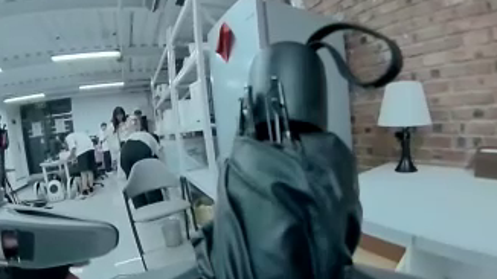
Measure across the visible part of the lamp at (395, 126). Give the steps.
Real span ≈ 16.3 cm
Opposite edges: (380, 126), (423, 126)
Span in pixels = 423 − 380 = 43 px
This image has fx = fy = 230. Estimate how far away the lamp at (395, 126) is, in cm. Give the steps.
Depth = focal length × real span / span in pixels = 230 × 16.3 / 43 = 87.2 cm
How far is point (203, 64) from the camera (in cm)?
122.5
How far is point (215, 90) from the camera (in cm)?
118.6
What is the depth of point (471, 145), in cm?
77.7
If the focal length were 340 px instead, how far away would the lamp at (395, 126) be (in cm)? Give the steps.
Depth = focal length × real span / span in pixels = 340 × 16.3 / 43 = 128.9 cm
